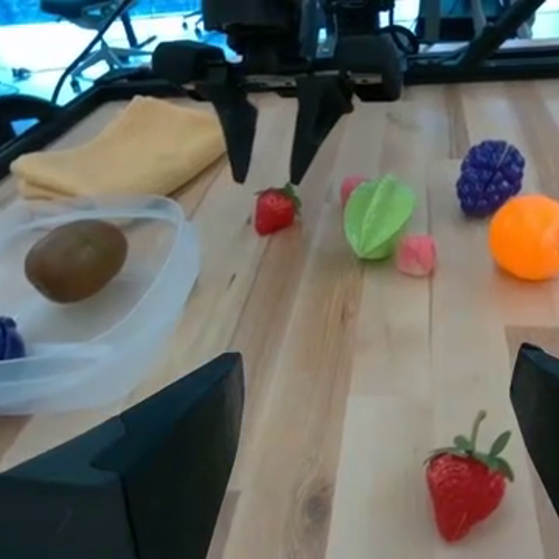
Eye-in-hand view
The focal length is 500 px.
[request] If the robot shifts sideways to the camera's left, does it go toward or away from the tupperware?
[reply] toward
[request] If y increases upward from the bottom of the image, is the y of the tupperware minus the y of the brown kiwi negative or positive?
[reply] negative
[request] For someone facing the lens head-on, which arm, left or right, could reach the tupperware without crossing their body?
[reply] right
[request] Gust hitting the brown kiwi on its outward-facing side: would it move left or right in the photo?
[reply] right
